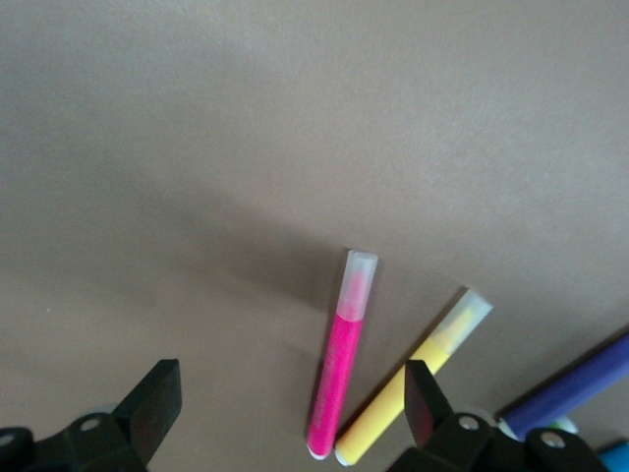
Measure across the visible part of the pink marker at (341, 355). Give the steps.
True span ≈ 1.6 cm
Endpoints: (325, 352), (354, 359)
Span in pixels = sqrt((354 - 325)^2 + (359 - 352)^2) = 30 px
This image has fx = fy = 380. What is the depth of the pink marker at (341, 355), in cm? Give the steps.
Distance = focal length * true span / span in pixels = 380 * 1.6 / 30 = 20.3 cm
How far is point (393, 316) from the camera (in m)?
0.212
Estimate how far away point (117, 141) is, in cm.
18.7
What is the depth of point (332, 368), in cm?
21.0
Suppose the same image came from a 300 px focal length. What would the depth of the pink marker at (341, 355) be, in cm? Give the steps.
Distance = focal length * true span / span in pixels = 300 * 1.6 / 30 = 16.0 cm
